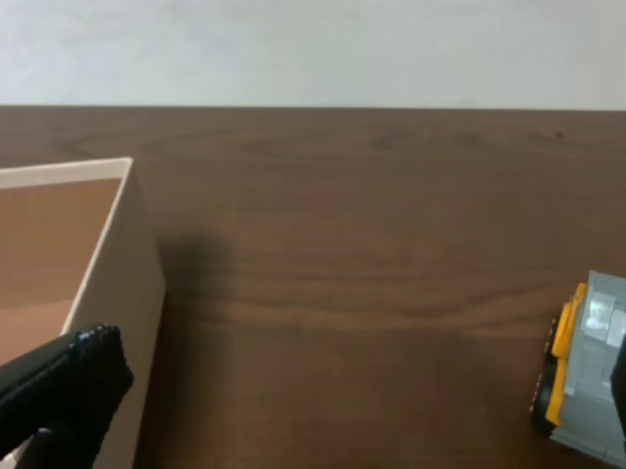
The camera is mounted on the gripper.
In the photo, the box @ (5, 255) is found to the left of the gripper.
The gripper's remaining advance to be level with the box is 190 mm.
